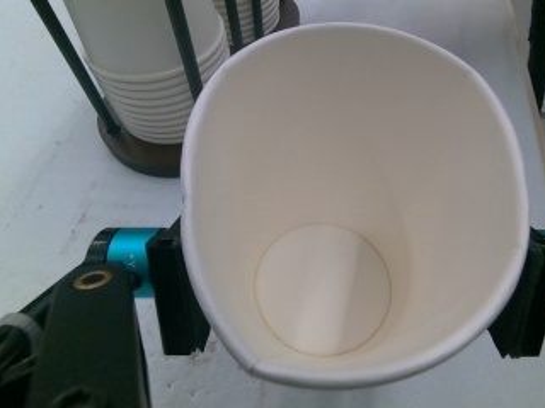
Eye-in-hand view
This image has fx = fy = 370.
nearest pick (pixel [99, 187], the cup at [353, 211])	cup at [353, 211]
nearest pick (pixel [399, 294], pixel [361, 50])	pixel [361, 50]
nearest pick (pixel [142, 79], pixel [392, 288])	pixel [392, 288]
nearest pick (pixel [392, 308], pixel [229, 240])	pixel [229, 240]
point-to-point distance pixel [392, 308]–the cup at [353, 211] (centimetres)	3.5
